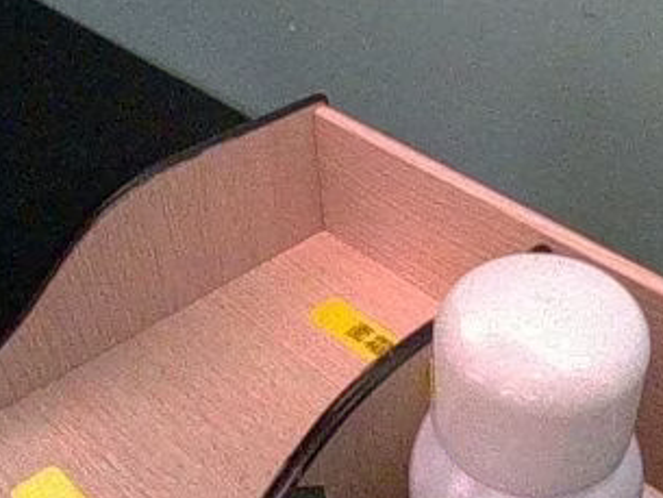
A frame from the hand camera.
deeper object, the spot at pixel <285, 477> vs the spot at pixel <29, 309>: spot at pixel <29, 309>
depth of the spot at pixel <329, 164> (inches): 12.5
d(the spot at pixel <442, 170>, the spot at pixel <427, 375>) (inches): 3.0
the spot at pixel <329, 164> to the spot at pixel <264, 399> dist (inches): 3.6
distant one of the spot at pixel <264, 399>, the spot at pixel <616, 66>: spot at pixel <616, 66>
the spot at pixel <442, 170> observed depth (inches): 10.8
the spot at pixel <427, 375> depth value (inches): 8.8
